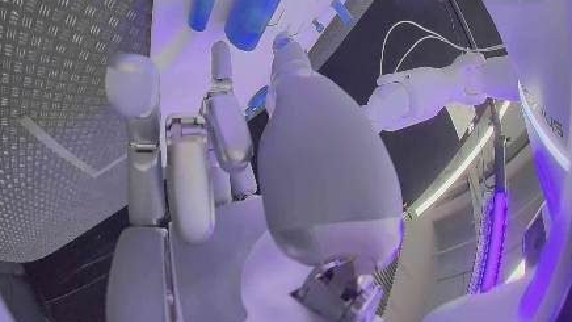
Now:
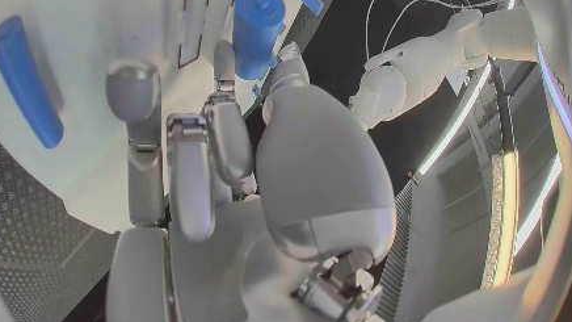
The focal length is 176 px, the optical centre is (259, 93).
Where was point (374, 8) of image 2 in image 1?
[390, 36]
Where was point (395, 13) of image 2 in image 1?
[408, 44]
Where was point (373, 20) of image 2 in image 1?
[388, 46]
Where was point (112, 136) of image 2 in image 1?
[206, 56]
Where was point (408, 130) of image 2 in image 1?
[409, 160]
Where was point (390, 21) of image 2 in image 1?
[404, 53]
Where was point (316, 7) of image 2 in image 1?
[348, 19]
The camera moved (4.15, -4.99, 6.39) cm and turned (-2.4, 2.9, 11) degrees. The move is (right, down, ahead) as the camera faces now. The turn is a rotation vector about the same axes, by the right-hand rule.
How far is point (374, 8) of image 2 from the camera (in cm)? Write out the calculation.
Match in image 1: (390, 36)
Lens distortion: too large to triangulate
Estimated depth ≈ 55.4 cm
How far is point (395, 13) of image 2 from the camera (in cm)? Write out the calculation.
Match in image 1: (408, 44)
Lens distortion: too large to triangulate
Estimated depth ≈ 51.8 cm
